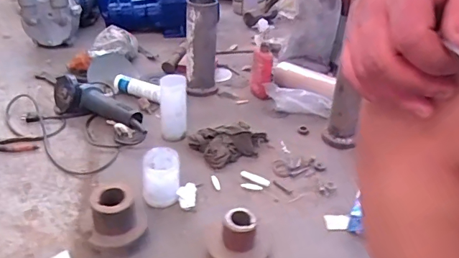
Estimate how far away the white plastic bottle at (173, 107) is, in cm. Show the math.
Edge pixels: (173, 74), (173, 141)
Real size ≈ 17.1 cm
Apparent size = 141 - 74 = 67 px
Focal length ≈ 440 px
Depth = focal length × real size / apparent size = 440 × 17.1 / 67 = 112.3 cm
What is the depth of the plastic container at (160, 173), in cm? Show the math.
Edge pixels: (160, 146), (160, 208)
Real size ≈ 13.1 cm
Apparent size = 208 - 146 = 62 px
Depth = focal length × real size / apparent size = 440 × 13.1 / 62 = 93.0 cm
